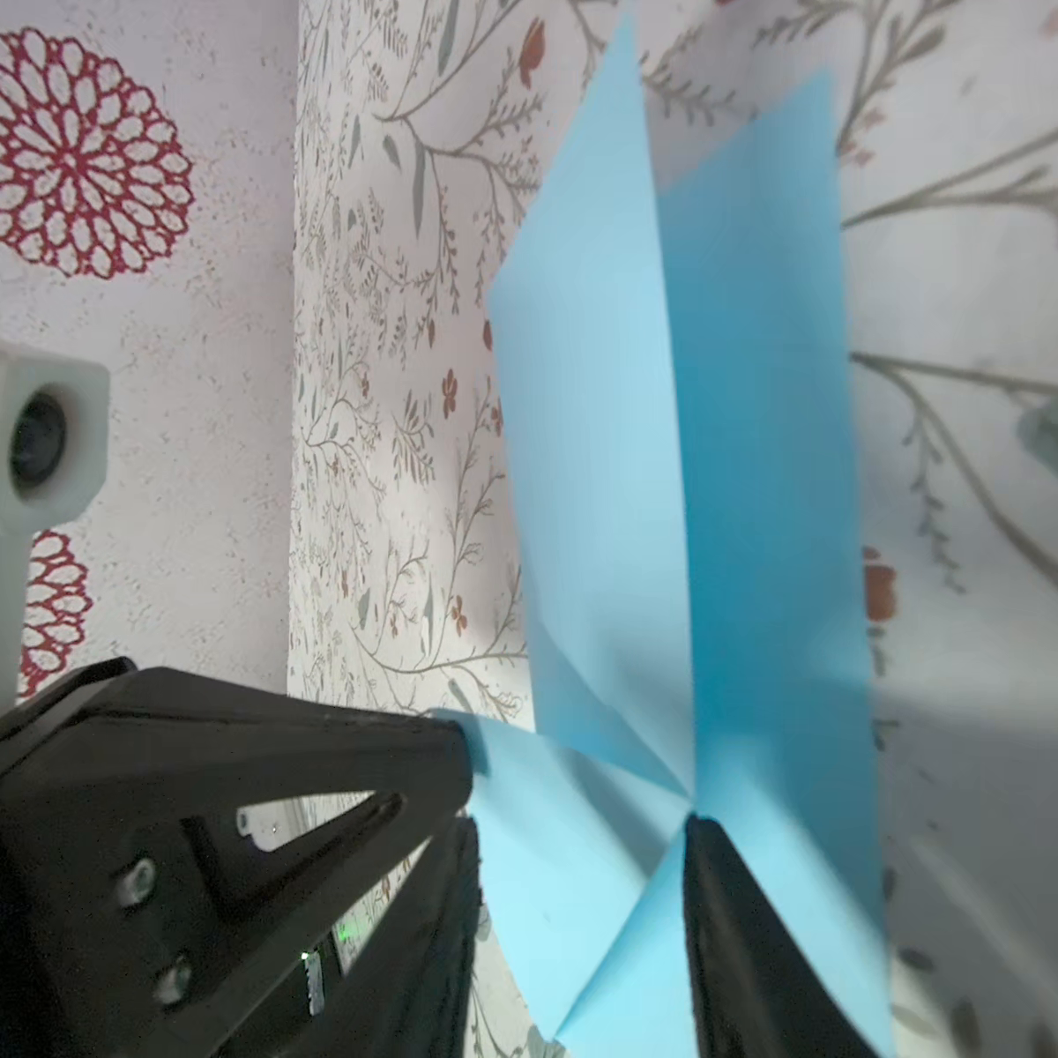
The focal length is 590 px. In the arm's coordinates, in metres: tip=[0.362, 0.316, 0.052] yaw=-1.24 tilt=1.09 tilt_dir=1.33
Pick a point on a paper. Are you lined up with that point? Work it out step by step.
Paper: pixel (718, 736)
Where the gripper would land if lowered straight down: (727, 800)
Gap right in the image ≈ -0.001 m
Gap up in the image ≈ 0.011 m
Image right, in the arm's axes = (cos(yaw), sin(yaw)) = (cos(-1.24), sin(-1.24)) = (0.325, -0.946)
Image up, in the arm's axes = (-sin(yaw), cos(yaw)) = (0.946, 0.325)
Move = gap right * image right + gap up * image up = -0.001 * (0.325, -0.946) + 0.011 * (0.946, 0.325) = (0.010, 0.005) m
New position = tip + move = (0.362, 0.316) + (0.010, 0.005) = (0.372, 0.321) m
Distance to move = sqrt(0.010^2 + 0.005^2) = 0.011 m
Lined up (within 0.02 m)? 0.011 < 0.02, so yes
